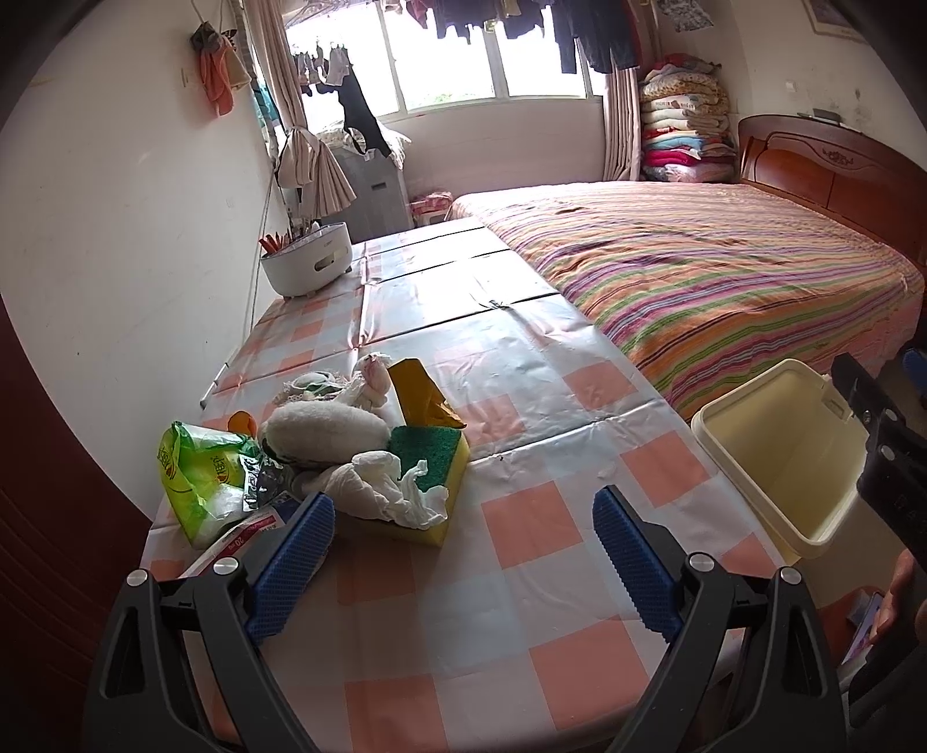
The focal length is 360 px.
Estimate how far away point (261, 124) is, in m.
1.089
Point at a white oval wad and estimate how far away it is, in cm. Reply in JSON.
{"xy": [322, 432], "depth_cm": 23.3}
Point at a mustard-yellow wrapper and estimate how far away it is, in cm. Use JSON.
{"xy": [420, 394], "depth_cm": 29.1}
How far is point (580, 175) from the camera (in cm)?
243.7
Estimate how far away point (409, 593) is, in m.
0.202
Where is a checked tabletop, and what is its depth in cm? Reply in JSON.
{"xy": [522, 522], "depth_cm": 23.2}
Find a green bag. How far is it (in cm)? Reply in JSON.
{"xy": [197, 470], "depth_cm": 25.2}
